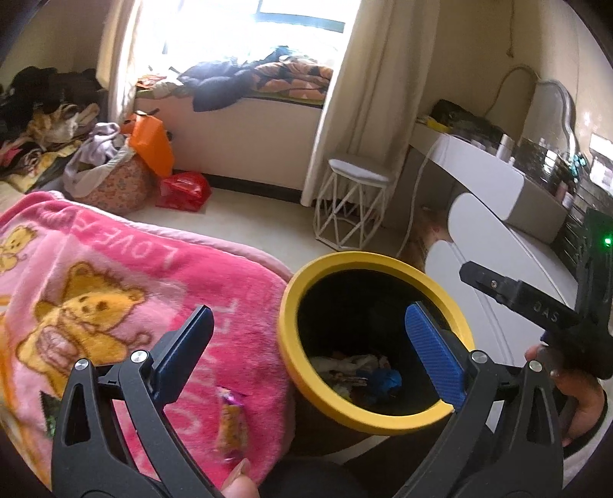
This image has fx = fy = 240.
(1) Point to a snack wrapper. Return JSON.
Solution: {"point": [229, 423]}
(2) Estimate how far from the lens the yellow-rimmed bin @ (374, 420) is. Answer in m. Return JSON.
Solution: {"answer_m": 0.162}
(3) From where this photo was taken, how far away is pixel (125, 269) in m? Return JSON.
Solution: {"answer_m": 0.261}
(4) I'm checking: pixel (489, 336) further than 0.17 m from the camera? Return JSON.
Solution: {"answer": true}
